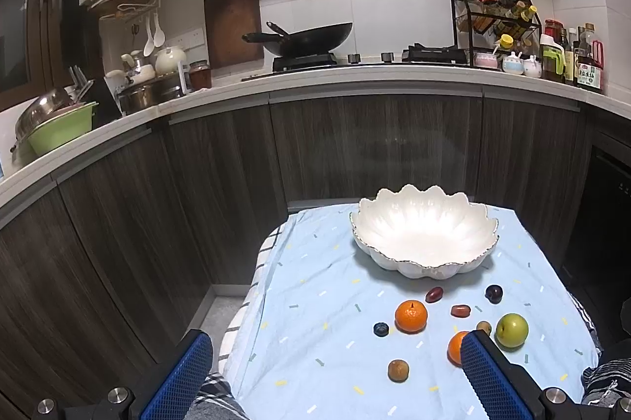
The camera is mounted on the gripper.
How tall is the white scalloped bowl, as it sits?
2.4 inches
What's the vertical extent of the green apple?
1.5 inches
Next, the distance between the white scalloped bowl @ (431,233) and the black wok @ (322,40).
28.7 inches
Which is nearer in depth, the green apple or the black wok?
The green apple
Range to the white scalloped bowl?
24.4 inches
